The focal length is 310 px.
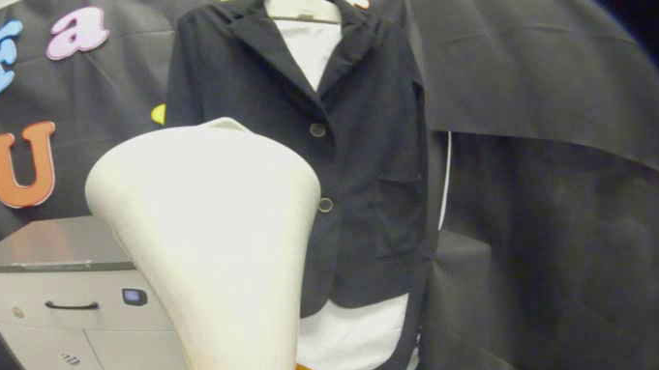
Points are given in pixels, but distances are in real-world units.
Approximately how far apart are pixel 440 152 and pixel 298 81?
31.68 inches

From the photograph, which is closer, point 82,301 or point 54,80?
point 82,301

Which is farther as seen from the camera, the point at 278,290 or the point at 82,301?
the point at 82,301

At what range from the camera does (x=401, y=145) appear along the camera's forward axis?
0.513m

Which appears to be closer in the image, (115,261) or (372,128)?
(115,261)

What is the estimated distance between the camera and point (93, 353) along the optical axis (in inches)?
14.83

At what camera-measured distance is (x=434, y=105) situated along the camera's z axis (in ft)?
3.332

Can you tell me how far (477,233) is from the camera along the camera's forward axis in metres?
0.999

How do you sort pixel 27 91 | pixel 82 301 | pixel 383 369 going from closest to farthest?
pixel 82 301 < pixel 27 91 < pixel 383 369

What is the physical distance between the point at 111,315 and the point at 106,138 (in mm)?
600

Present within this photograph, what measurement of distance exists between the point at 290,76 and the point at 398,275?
40.0 cm

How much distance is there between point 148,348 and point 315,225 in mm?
397

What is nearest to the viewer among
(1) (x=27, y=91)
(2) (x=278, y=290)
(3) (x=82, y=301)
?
(2) (x=278, y=290)

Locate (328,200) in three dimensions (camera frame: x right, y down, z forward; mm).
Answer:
(-1, 26, 465)

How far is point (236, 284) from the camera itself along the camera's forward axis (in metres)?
0.107

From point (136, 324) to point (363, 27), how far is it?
715 millimetres

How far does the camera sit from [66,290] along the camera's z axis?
0.348 metres

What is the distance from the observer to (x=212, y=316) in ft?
0.323

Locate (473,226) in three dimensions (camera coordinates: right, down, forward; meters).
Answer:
(0.520, 0.137, 1.014)

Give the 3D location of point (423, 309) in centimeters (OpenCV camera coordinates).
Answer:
(40.5, 54.1, 112.3)

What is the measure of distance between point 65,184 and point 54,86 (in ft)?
1.197

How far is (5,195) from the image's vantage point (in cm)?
56.7

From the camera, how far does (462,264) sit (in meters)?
1.029
